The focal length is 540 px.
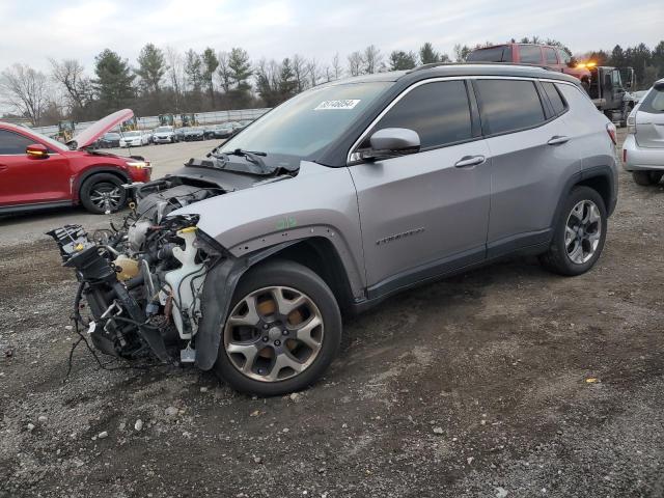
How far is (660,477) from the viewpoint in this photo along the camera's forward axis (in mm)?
2344

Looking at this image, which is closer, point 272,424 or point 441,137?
point 272,424

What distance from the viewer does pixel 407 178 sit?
136 inches

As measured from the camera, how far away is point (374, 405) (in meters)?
3.02

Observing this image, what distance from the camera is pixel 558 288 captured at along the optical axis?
457 centimetres

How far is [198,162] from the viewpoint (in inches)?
159

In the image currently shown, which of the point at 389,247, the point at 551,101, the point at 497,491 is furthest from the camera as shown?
the point at 551,101

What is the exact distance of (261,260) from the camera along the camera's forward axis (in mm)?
3006

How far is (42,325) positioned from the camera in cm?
443

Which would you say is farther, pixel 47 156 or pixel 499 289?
pixel 47 156

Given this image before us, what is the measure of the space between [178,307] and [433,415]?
1484mm

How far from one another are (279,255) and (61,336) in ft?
7.06

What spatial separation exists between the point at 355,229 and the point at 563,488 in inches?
67.1

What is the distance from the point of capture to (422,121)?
3.69 m

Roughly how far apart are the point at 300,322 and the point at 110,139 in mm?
45786

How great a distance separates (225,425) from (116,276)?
104 cm

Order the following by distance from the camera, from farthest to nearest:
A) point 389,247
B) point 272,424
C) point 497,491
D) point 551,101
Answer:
point 551,101
point 389,247
point 272,424
point 497,491

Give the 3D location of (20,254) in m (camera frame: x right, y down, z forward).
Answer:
(-3.95, 0.07, 6.80)

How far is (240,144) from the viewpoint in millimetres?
4242

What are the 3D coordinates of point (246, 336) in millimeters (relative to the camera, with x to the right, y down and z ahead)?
(-483, 495, 3027)

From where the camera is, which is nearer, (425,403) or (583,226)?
(425,403)

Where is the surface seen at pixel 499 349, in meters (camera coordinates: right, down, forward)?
(1.12, 0.67, 3.59)

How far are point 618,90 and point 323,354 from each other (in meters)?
20.1
